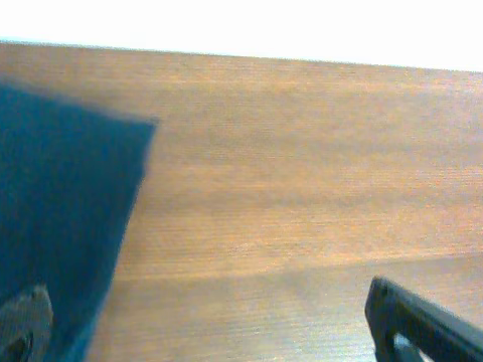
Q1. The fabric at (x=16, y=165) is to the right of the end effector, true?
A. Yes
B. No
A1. B.

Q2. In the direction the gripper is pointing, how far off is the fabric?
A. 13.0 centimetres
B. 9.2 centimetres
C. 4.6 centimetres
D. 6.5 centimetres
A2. B.

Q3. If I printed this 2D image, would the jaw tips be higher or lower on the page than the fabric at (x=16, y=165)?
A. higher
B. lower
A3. B.

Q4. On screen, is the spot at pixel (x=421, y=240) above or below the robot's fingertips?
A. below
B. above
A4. B.

